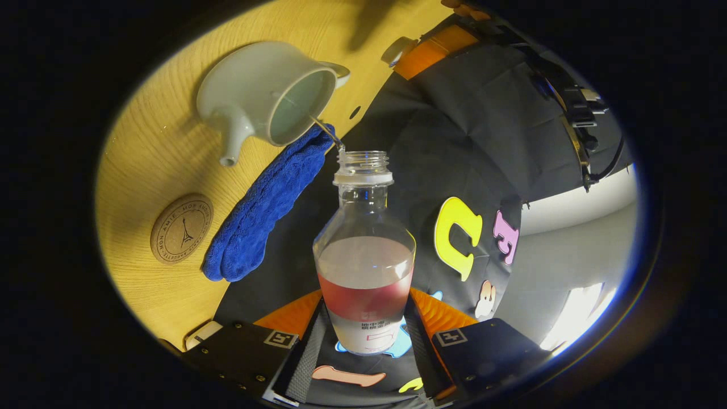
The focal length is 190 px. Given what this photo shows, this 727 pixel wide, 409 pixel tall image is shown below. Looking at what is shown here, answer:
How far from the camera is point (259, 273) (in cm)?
39.2

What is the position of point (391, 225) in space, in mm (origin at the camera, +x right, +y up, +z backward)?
(13, -9, -89)

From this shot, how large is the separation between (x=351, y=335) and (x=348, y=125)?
1.922 ft

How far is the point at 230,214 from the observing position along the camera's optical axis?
205 mm

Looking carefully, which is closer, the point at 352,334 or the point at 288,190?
the point at 352,334

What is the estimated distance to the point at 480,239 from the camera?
0.770 meters

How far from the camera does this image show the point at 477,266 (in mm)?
728

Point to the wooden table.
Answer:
(153, 164)

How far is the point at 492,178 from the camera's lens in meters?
0.839

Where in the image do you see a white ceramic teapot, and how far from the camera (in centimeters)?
(267, 96), 5.7 centimeters

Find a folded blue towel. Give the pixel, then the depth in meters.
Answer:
(267, 204), 0.267 meters

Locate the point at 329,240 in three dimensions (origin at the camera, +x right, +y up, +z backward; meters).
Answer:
(-0.017, -0.017, -0.088)

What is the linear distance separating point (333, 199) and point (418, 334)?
490mm

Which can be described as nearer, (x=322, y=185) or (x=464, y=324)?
(x=464, y=324)

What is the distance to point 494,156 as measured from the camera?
2.475 feet

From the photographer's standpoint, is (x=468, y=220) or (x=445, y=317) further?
(x=468, y=220)

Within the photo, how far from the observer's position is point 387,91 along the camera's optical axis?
0.566 m

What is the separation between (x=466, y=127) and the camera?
2.225 feet

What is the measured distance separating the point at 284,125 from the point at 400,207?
541 millimetres

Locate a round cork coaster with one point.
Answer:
[182, 229]

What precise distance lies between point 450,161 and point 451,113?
25.3cm

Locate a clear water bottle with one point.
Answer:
[364, 267]
